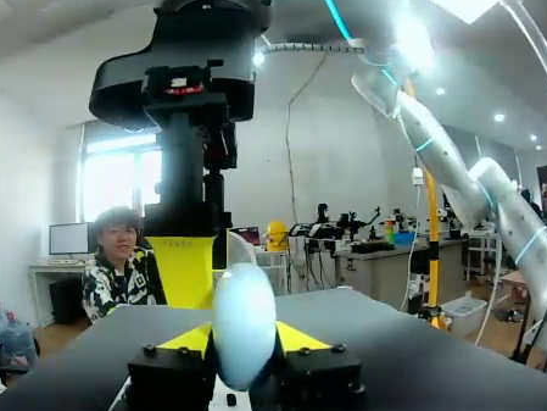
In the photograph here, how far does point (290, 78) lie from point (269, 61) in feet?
1.279

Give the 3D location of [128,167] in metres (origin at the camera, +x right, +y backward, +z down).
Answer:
(-1.700, -2.678, -0.483)

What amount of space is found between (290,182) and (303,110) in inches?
36.08

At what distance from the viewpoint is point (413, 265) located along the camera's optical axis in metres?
1.635

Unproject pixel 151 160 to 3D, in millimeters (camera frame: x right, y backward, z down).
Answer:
(-1413, -2746, -556)

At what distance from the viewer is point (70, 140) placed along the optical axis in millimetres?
2423

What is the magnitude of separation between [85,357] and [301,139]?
2875 mm

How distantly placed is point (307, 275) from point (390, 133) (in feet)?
7.010

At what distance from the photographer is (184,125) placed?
0.121 m

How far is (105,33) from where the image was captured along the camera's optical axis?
1.435 metres

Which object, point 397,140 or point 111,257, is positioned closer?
point 111,257

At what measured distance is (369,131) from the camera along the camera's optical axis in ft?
9.896

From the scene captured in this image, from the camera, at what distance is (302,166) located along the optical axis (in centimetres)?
286.2

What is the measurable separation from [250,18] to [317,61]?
2.888 meters

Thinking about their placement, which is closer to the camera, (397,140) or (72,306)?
(72,306)

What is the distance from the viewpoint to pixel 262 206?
2.768m

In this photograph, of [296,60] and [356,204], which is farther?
[356,204]

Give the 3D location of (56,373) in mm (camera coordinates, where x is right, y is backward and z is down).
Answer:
(-306, -206, 239)

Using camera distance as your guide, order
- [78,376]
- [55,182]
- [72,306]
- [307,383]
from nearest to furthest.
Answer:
[307,383]
[78,376]
[72,306]
[55,182]

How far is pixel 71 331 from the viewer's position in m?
1.704

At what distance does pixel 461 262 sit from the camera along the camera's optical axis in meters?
1.676

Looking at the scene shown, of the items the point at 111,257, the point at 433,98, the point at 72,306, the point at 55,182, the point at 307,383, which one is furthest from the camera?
the point at 433,98

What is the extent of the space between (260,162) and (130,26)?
194.1 centimetres
